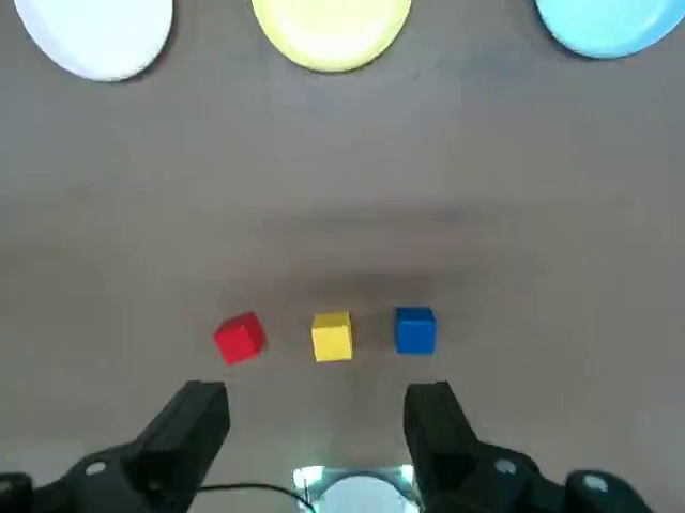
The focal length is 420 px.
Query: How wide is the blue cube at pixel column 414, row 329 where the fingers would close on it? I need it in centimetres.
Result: 5.4 centimetres
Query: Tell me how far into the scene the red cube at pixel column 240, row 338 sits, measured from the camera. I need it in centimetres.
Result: 55.2 centimetres
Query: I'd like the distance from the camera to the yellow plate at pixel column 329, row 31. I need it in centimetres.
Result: 48.1 centimetres
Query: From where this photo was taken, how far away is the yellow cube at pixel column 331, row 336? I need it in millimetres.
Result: 548 millimetres
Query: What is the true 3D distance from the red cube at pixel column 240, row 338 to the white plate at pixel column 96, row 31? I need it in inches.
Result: 16.3 inches
